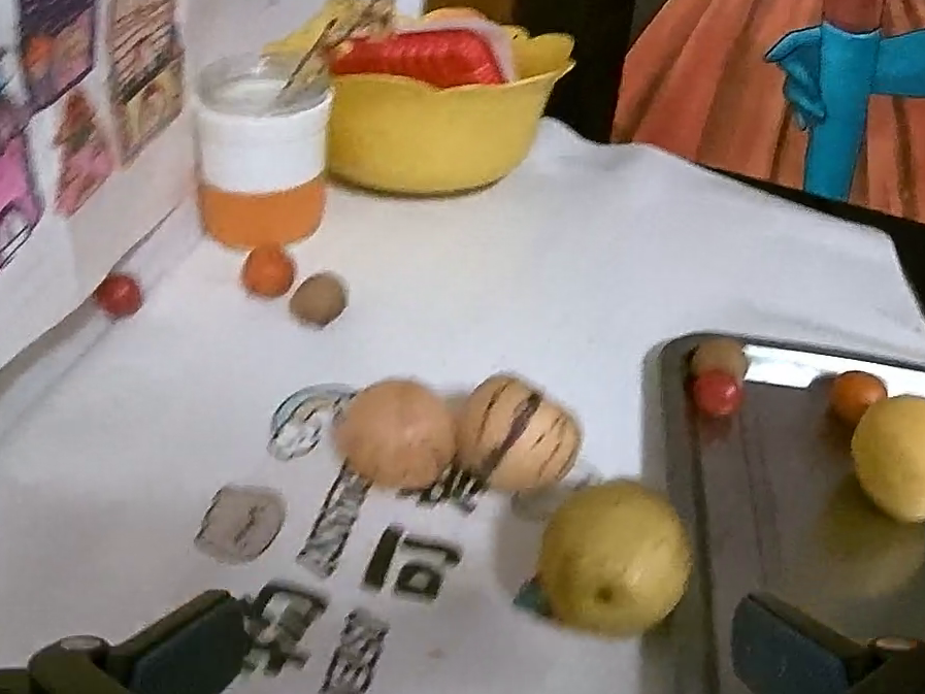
Q1. width of the brown ball near (x=518, y=439) less than 3 inches?
A1. yes

Q2. To get to the orange ball near (x=265, y=272), what vertical direction in the photo does the orange-and-white cup need to move in?
A2. down

Q3. To get to the red fruit near (x=718, y=393) in this view, which way must the brown ball near (x=518, y=439) slide, left or right?
A3. right

